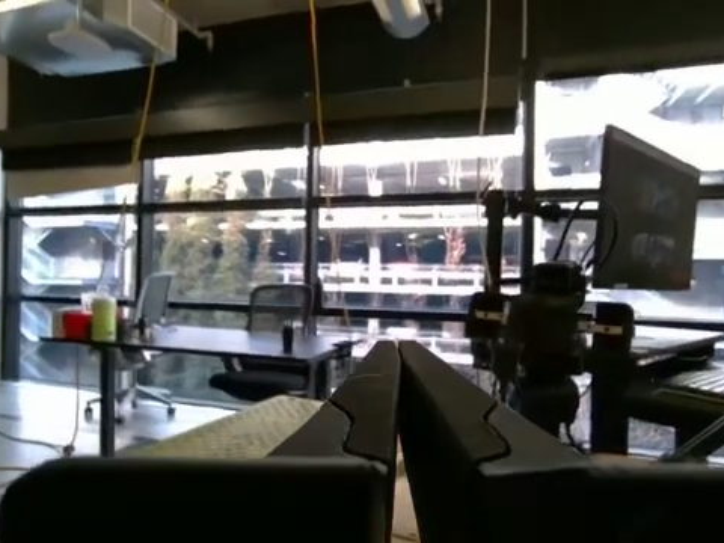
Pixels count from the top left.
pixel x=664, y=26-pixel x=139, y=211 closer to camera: Pixel x=664, y=26.
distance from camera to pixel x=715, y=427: 0.6 m.
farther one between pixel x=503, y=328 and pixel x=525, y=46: Pixel x=525, y=46.
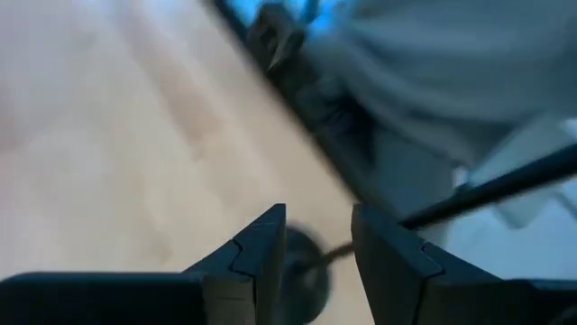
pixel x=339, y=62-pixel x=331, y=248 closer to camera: Pixel x=331, y=248.
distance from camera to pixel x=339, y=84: 0.3 m.
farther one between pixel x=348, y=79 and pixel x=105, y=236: Pixel x=348, y=79.
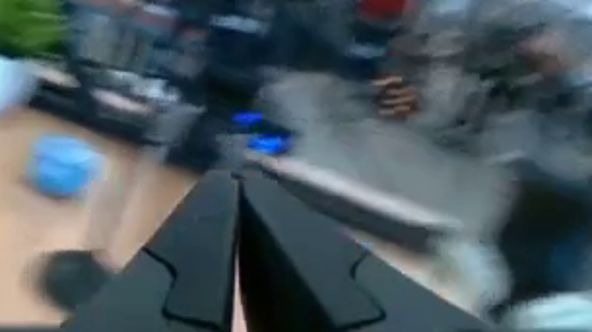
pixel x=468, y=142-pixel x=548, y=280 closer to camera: Pixel x=548, y=280.
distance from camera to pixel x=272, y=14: 0.6 m.
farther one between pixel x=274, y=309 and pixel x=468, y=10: Pixel x=468, y=10.
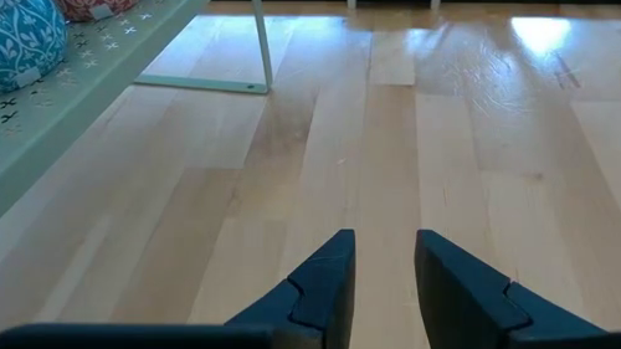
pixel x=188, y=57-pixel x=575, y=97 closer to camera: Pixel x=575, y=97.
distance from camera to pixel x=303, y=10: 0.5 m.
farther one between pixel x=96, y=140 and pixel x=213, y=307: Pixel x=96, y=140.
